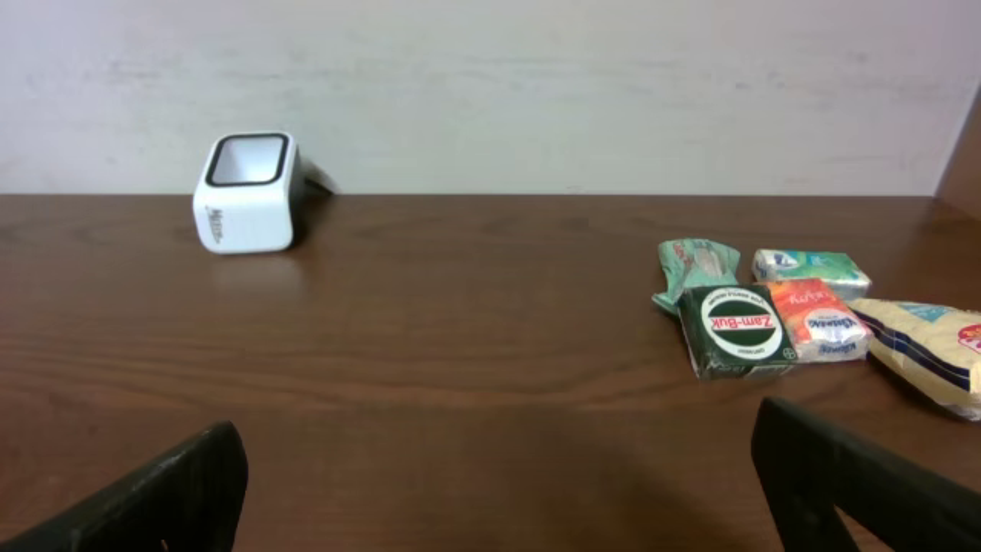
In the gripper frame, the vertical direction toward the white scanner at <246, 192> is down.
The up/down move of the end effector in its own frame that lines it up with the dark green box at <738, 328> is 10.5 centimetres down.
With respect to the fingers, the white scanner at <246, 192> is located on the left.
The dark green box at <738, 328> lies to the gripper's right.
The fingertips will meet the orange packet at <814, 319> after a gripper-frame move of 23.3 centimetres to the right, 10.5 centimetres down and 23.8 centimetres forward.
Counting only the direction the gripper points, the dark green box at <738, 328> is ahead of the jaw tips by 22.4 centimetres.
